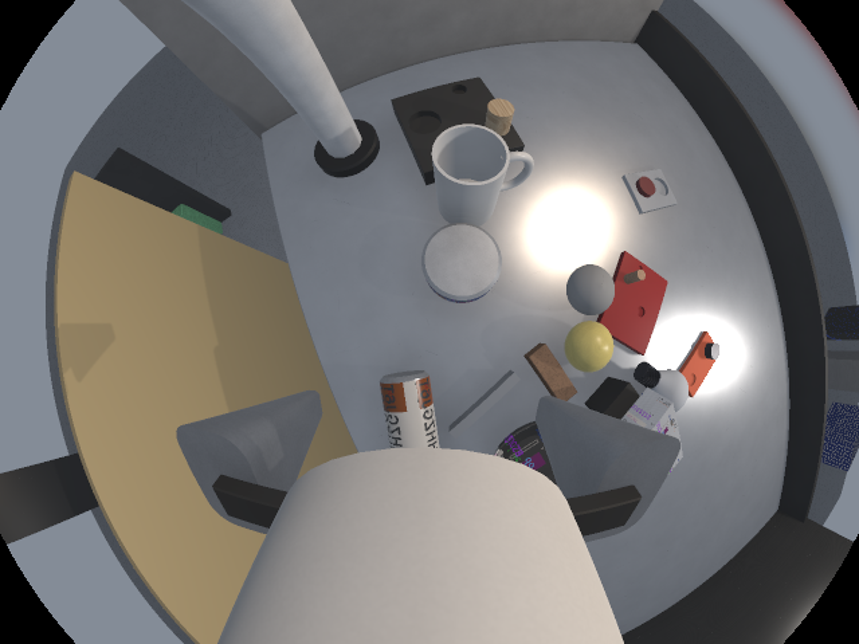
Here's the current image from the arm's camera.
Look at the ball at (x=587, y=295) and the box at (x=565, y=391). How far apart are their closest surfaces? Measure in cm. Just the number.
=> 5.2
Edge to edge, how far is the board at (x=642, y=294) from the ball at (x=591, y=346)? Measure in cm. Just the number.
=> 0.6
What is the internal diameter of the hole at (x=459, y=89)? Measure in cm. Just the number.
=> 2.1
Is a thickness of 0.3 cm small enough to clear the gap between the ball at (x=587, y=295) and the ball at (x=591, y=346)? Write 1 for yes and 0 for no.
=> 1
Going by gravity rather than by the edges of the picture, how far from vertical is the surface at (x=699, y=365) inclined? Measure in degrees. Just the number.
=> 89
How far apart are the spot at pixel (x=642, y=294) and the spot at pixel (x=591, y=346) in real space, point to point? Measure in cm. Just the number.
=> 12.5
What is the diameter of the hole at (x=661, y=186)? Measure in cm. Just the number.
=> 3.0
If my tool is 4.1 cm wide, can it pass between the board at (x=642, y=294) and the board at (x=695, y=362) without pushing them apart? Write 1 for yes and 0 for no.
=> 1
